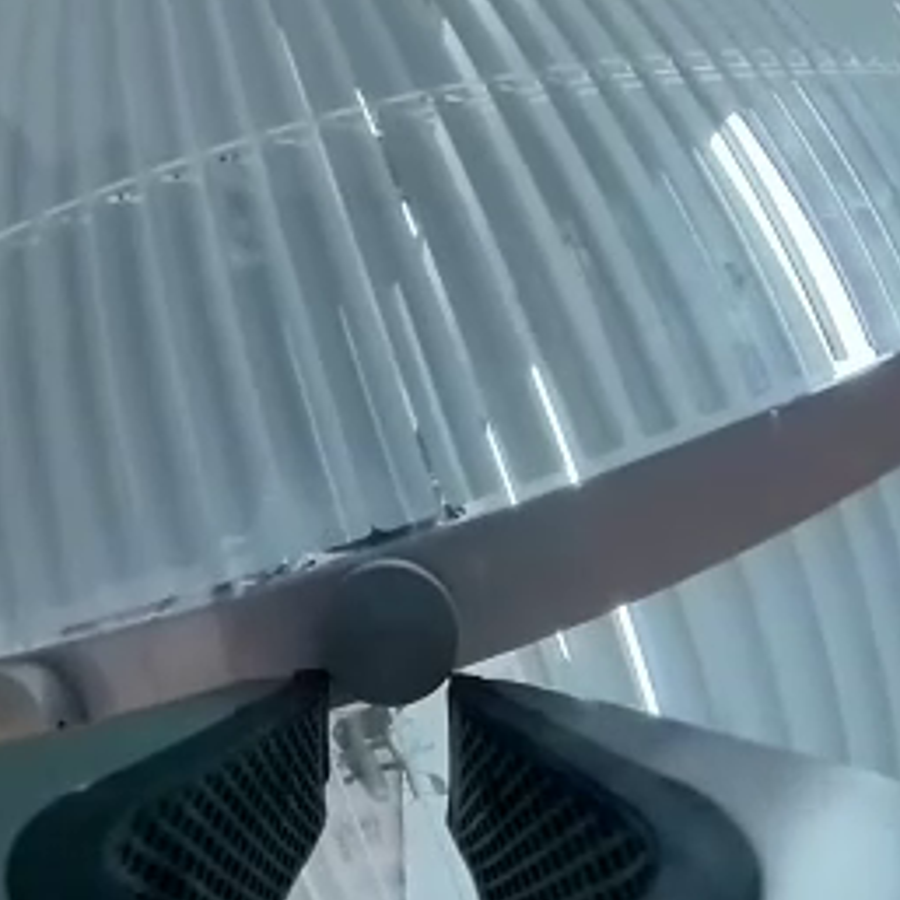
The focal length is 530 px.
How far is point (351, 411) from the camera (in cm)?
15.5
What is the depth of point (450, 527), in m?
0.12
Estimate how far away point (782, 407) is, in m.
0.13
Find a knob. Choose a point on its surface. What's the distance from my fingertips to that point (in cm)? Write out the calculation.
Where the fingertips would meet: pixel (346, 659), depth ~ 10.7 cm
Knob: pixel (383, 628), depth ~ 10.9 cm
Ahead = object depth - fingertip depth = 10.9 - 10.7 = 0.2 cm
Right of the fingertips ~ 0.8 cm
Down from the fingertips ~ -0.6 cm
Distance = sqrt(ahead**2 + right**2 + down**2) = sqrt(0.2**2 + 0.8**2 + (-0.6)**2) = 1.0 cm
